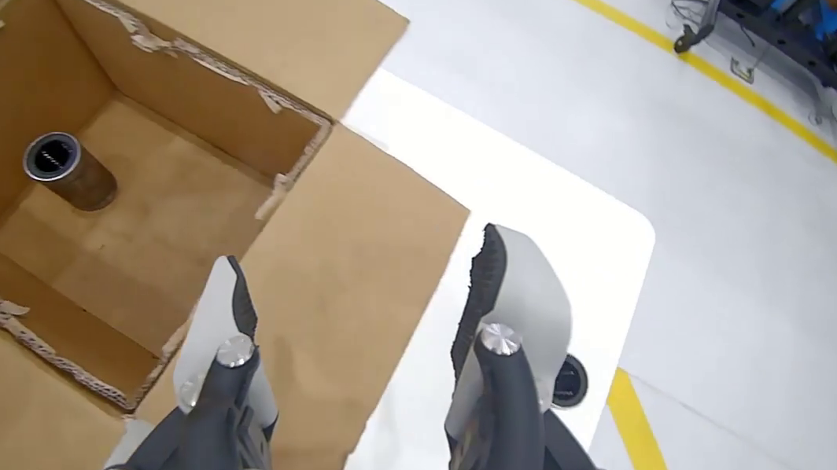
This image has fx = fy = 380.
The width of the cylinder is 4.9cm.
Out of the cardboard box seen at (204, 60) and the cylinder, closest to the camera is the cardboard box.
